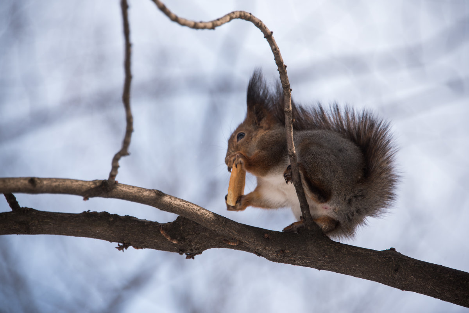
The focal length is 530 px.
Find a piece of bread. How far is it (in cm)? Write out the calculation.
Pixel: (236, 184)
Endpoints: (231, 205), (240, 164)
Size in the image = √((240 − 231)² + (205 − 164)²) = 42 px
Actual size ≈ 4.7 cm
Depth = focal length × actual size / size in the image = 530 × 4.7 / 42 = 59.3 cm
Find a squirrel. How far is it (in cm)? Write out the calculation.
Pixel: (321, 160)
Endpoints: (237, 127), (394, 195)
Size in the image = √((394 − 237)² + (195 − 127)²) = 171 px
Actual size ≈ 18.4 cm
Depth = focal length × actual size / size in the image = 530 × 18.4 / 171 = 57.0 cm
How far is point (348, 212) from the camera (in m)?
0.534
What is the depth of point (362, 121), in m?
0.581
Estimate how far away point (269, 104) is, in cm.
65.3
